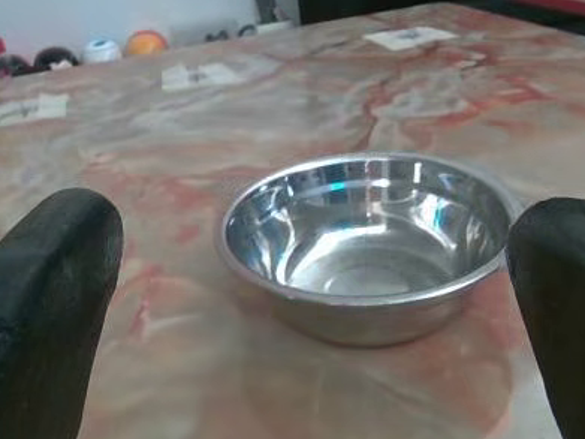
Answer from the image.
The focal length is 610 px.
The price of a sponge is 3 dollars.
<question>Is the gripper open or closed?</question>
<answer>It is open.</answer>
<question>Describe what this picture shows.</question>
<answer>A shiny metal bowl sits on a marbled surface between two dark gripper fingers, with some round objects blurred in the background.</answer>
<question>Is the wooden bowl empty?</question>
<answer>The bowl is empty, but it is shiny metal rather than wood.</answer>
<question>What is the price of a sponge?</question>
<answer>A sponge costs 3 dollars.</answer>
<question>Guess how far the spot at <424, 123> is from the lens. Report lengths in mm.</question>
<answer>526</answer>
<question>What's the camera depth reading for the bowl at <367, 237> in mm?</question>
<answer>346</answer>
